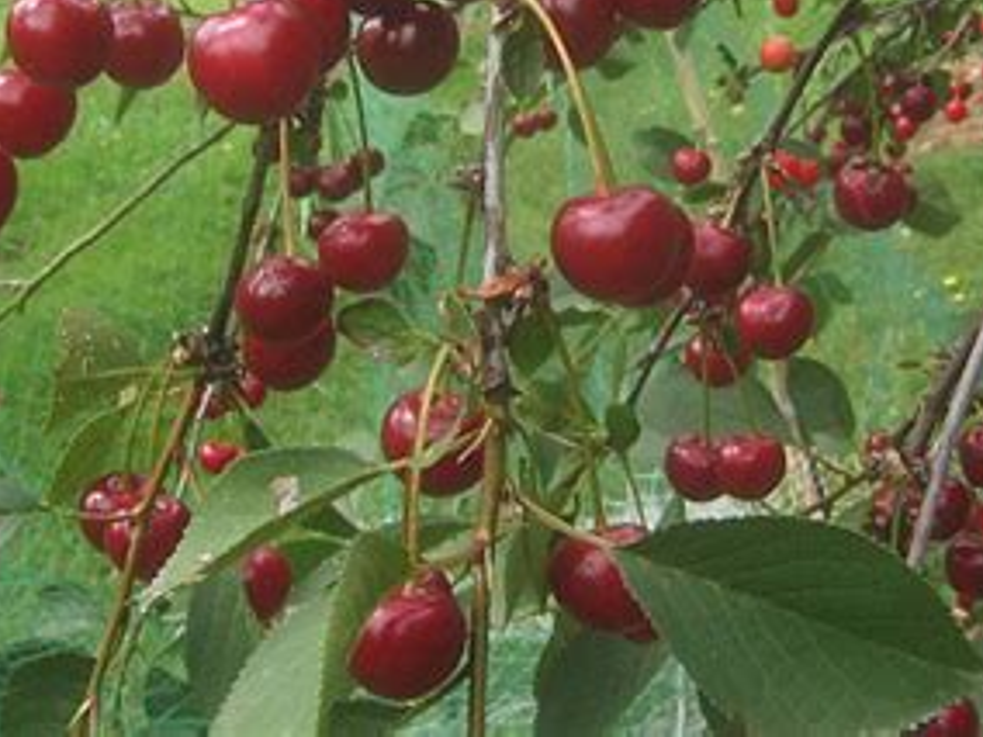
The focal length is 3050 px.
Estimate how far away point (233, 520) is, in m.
0.397
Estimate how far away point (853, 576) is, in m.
0.404
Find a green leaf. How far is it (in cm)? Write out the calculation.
Location: (261, 506)
Edge pixels: (150, 586), (354, 455)
Size in the image = √((354 − 150)² + (586 − 455)²) = 242 px
True size ≈ 3.2 cm
Depth = focal length × true size ÷ size in the image = 3050 × 3.2 ÷ 242 = 40.3 cm
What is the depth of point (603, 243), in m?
0.436
